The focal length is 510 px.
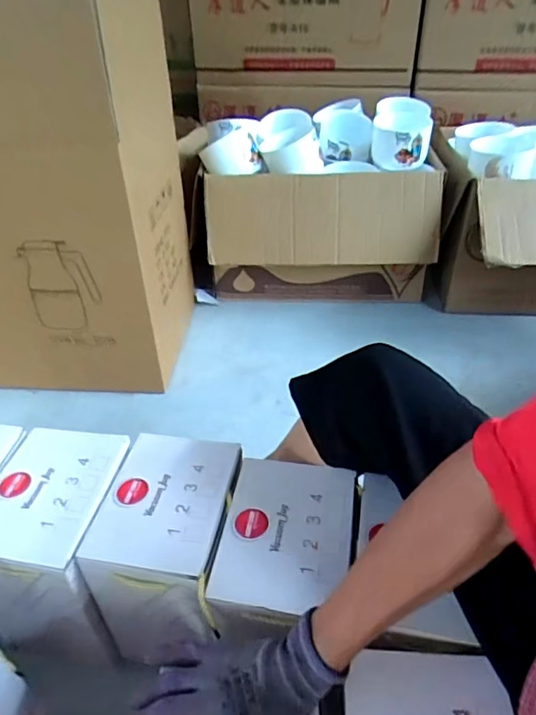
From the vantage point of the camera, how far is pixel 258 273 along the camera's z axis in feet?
4.575

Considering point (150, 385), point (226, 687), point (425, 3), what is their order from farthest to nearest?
point (425, 3), point (150, 385), point (226, 687)

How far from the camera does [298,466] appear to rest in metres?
0.659

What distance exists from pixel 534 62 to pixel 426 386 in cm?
140.4

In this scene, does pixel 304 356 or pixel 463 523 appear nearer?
pixel 463 523

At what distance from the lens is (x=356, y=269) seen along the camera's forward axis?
1402 millimetres

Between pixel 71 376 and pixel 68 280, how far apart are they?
26.2cm

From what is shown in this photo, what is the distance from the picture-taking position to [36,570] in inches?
22.62

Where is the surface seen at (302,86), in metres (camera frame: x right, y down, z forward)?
(0.114, -0.887, 1.684)

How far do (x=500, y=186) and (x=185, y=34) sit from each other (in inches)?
46.91

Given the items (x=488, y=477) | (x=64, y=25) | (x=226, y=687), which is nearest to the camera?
(x=488, y=477)

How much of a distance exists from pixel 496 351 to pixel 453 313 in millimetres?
206

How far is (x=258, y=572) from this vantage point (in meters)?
0.550

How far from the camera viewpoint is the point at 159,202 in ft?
3.534

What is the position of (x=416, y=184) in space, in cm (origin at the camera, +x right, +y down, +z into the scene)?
(35.0, -40.9, 121.8)

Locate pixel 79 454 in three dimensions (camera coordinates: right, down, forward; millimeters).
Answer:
(-248, 128, 679)

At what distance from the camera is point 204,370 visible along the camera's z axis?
3.999ft

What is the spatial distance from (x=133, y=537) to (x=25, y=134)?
2.804ft

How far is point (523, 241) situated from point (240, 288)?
0.725 metres

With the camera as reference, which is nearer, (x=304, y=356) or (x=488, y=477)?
(x=488, y=477)

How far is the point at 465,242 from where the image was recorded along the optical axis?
128.9cm

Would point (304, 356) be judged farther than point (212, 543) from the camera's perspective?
Yes

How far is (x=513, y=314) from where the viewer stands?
1424 mm
